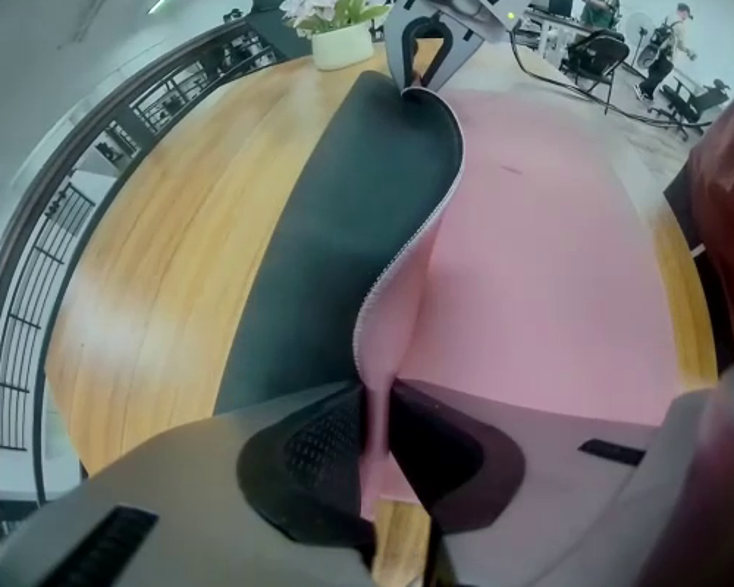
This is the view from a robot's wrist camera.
In this picture, how far from the camera is the surface at (508, 267)? I need it in millimeters. A rough figure will do. Reply in plain English.
Maybe 140 millimeters.
How far is the surface at (206, 341) from me, looking through this camera? I need it in millimeters. A rough figure will do. Reply in plain English.
Its depth is about 161 millimeters.
How far off is the surface at (508, 267) from the surface at (508, 323)? I need it in millimeters. A rough figure will do. Reply in plain English.
They're about 40 millimeters apart.
Which is the more faraway one, the surface at (432, 78) or the surface at (460, 351)? Reply in plain English.
The surface at (432, 78) is the farther one.
